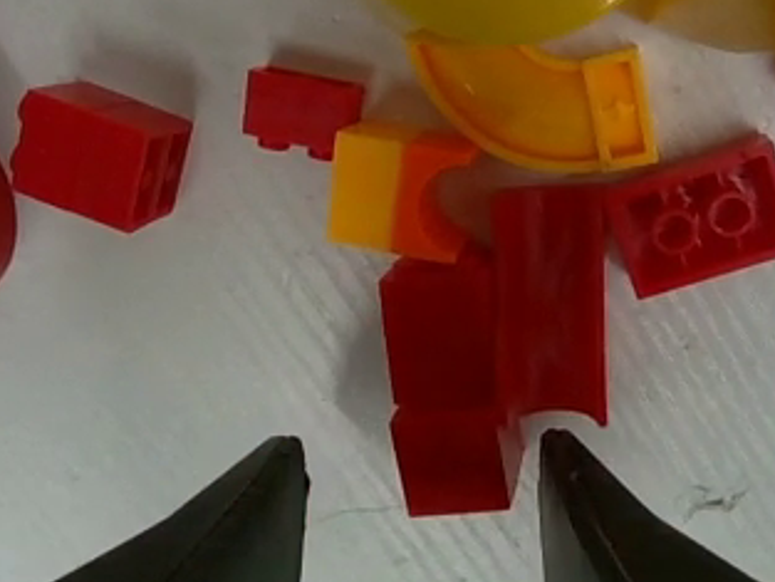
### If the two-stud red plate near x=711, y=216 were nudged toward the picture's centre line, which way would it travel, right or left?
left

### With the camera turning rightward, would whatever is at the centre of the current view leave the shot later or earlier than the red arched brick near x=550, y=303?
earlier

